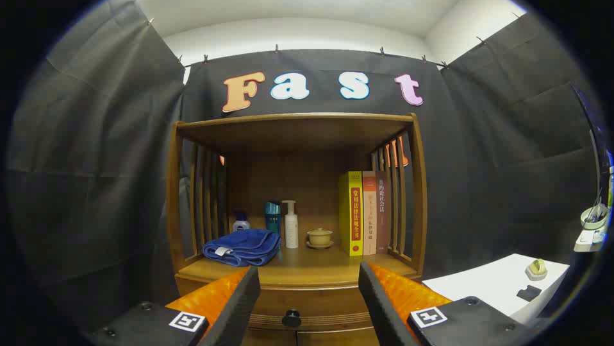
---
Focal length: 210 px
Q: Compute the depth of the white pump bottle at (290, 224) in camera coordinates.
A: Around 688 millimeters.
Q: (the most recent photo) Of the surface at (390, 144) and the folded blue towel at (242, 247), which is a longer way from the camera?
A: The surface at (390, 144) is deeper.
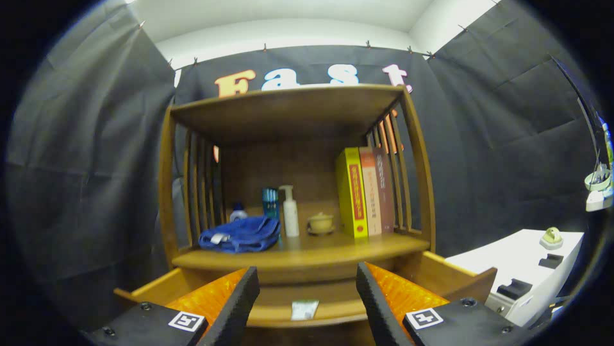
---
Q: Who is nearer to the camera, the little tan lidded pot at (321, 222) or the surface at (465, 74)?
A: The little tan lidded pot at (321, 222) is nearer.
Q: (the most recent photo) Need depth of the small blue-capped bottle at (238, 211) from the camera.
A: Somewhere near 677 millimeters.
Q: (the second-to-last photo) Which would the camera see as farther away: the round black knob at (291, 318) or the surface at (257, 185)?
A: That's the surface at (257, 185).
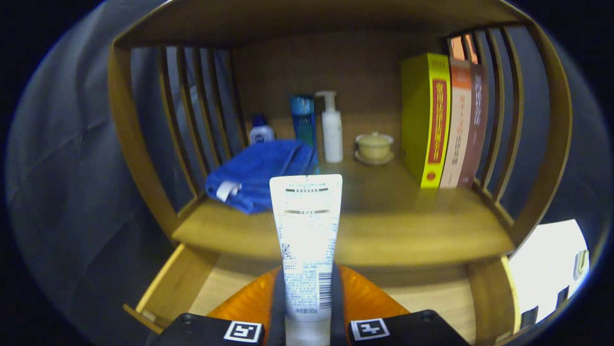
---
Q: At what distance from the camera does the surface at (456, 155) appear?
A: Estimated at 305 millimeters.
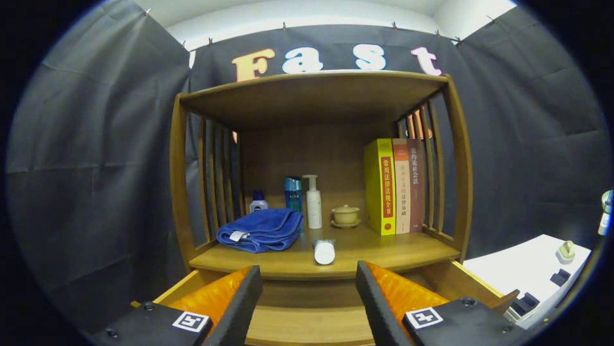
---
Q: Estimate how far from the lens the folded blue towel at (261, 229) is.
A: Around 443 millimeters.
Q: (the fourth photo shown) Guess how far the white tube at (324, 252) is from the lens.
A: Close to 342 millimeters.
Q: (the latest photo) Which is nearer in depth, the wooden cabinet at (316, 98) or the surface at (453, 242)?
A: The surface at (453, 242) is nearer the lens.
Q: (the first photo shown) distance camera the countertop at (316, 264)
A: Approximately 506 millimeters.
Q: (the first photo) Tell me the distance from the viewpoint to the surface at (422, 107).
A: Roughly 1115 millimeters.
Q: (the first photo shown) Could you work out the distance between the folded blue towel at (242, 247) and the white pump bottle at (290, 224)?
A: Around 223 millimeters, point to point.
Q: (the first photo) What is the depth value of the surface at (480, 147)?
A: Roughly 995 millimeters.
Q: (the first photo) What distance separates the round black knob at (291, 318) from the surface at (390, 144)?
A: I'd say 585 millimeters.
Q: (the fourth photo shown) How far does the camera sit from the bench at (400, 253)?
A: It's 354 millimeters away.
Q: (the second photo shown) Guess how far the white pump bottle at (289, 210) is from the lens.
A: Looks like 667 millimeters.
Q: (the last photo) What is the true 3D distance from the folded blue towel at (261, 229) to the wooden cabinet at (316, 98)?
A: They're about 354 millimeters apart.
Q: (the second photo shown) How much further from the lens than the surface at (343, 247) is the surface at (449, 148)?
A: Estimated 609 millimeters.
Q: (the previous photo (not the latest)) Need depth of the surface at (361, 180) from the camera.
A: The camera is 403 millimeters from the surface at (361, 180).
